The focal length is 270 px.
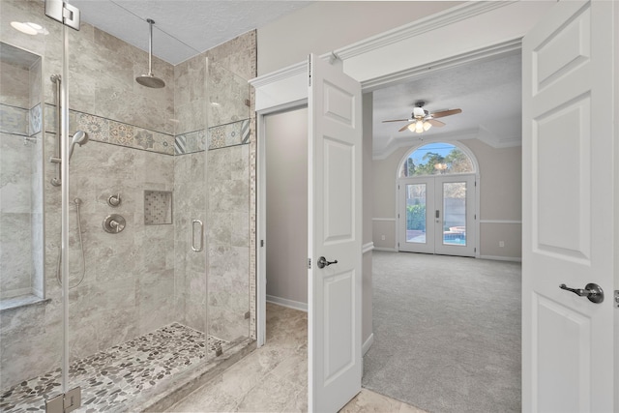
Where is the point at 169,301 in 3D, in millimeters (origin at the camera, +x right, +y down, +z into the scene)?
(-1466, 994, 2865)

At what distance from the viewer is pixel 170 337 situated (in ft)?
8.60

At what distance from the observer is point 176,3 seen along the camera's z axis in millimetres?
2139

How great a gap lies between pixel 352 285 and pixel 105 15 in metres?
2.91

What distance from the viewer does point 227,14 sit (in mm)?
2264

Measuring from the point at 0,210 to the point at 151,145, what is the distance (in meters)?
1.24

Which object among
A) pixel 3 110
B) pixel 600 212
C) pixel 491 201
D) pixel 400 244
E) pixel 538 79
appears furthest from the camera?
pixel 400 244

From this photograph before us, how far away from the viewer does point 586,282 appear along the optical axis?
104 cm

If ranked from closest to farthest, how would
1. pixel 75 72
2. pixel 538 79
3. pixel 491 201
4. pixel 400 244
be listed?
pixel 538 79
pixel 75 72
pixel 491 201
pixel 400 244

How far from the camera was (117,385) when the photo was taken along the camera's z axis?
74.9 inches

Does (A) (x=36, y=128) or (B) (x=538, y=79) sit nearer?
(B) (x=538, y=79)

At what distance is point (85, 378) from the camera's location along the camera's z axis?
6.52 feet

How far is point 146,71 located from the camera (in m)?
2.75

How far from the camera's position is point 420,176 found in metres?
7.15

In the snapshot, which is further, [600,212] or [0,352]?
[0,352]

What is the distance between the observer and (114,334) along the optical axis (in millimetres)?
2451

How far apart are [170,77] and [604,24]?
10.8 feet

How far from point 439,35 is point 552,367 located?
1811 millimetres

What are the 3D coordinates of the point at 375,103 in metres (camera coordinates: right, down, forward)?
(1.12, -1.73, 4.62)

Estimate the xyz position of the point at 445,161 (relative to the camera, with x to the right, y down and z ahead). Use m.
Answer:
(3.43, -1.15, 6.89)

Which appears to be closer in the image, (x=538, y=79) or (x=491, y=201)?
(x=538, y=79)

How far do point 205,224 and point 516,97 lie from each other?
4.91 metres

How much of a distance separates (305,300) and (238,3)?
3010mm
